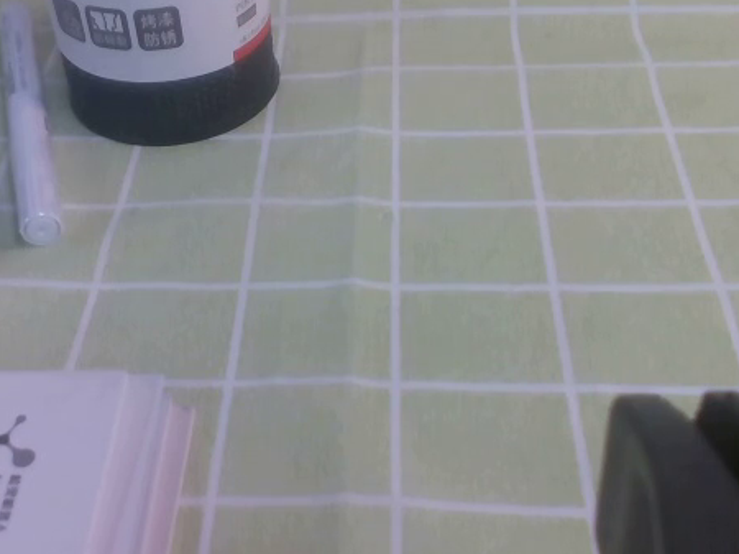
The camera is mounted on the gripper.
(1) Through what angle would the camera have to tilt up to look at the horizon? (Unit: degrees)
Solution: 44
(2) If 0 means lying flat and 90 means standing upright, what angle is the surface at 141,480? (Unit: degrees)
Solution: 28
